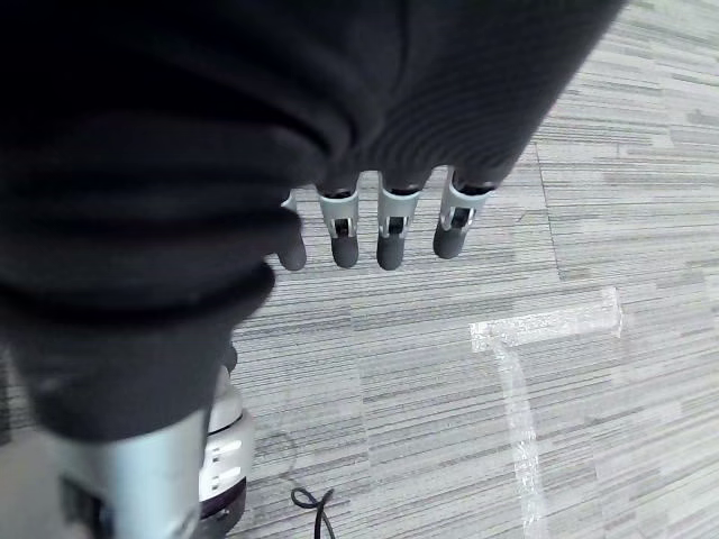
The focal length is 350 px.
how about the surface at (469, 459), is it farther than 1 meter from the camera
No.
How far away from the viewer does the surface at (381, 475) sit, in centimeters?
62.0 centimeters.
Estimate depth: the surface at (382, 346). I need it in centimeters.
64.7 centimeters.
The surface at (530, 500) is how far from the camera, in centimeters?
68.3 centimeters.
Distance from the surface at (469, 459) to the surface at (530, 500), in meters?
0.156 meters.
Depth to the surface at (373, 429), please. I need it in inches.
24.6 inches.
